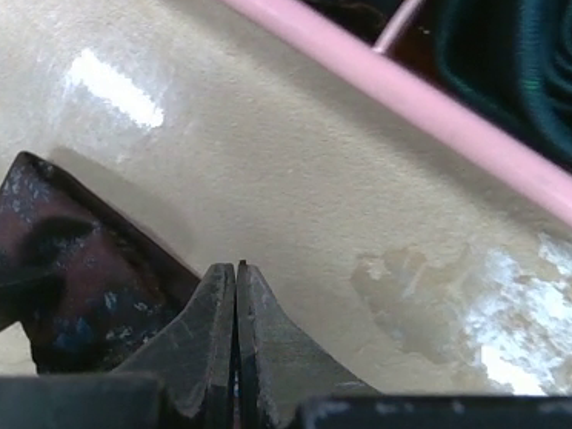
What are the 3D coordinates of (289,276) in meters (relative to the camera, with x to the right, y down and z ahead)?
(0.001, 0.018, 0.179)

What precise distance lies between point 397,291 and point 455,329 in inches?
0.76

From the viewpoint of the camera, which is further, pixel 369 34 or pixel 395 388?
pixel 395 388

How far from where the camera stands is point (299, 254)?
17.7 centimetres

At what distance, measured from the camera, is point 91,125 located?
0.592 feet

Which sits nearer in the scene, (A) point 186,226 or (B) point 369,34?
(B) point 369,34

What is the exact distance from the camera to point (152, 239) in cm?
18.5

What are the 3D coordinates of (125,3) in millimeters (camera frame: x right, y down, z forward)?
(-46, -61, 171)

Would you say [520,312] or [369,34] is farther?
[520,312]

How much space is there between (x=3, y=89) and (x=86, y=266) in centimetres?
6.8

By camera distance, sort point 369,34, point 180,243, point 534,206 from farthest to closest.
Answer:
point 180,243, point 534,206, point 369,34

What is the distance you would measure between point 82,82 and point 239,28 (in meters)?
0.051

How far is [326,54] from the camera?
8.1 cm

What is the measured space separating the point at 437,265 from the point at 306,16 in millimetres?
106

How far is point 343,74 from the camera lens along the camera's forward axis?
3.23 inches

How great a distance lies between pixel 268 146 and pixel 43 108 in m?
0.072

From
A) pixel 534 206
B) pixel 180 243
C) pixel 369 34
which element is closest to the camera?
pixel 369 34

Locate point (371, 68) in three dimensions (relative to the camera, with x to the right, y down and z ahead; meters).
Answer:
(0.011, -0.019, 0.081)

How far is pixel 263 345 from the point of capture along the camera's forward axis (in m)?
0.097

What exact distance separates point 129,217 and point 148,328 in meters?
0.044

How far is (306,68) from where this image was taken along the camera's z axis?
16.6cm

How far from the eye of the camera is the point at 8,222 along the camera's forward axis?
0.551 feet

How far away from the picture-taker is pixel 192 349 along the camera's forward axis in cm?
9.3
